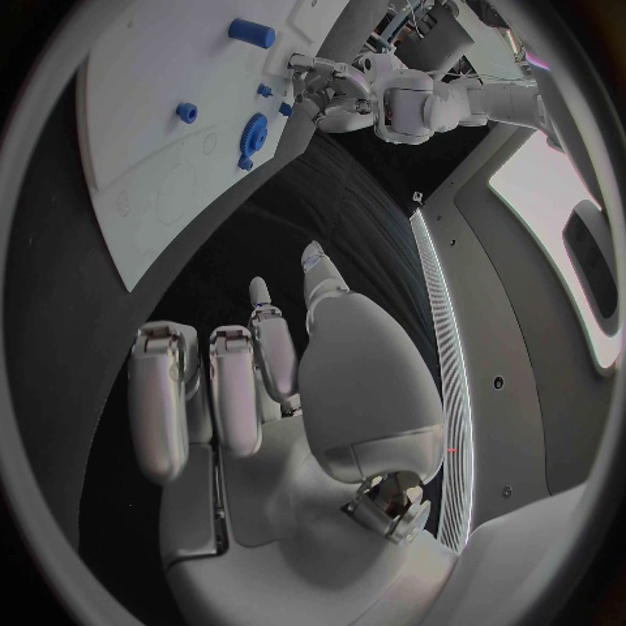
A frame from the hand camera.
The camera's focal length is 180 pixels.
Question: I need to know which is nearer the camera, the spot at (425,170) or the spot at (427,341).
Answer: The spot at (427,341) is the nearer one.

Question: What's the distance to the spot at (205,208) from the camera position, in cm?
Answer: Somewhere near 23.5 cm.

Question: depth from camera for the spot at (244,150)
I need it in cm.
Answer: Close to 21.7 cm.

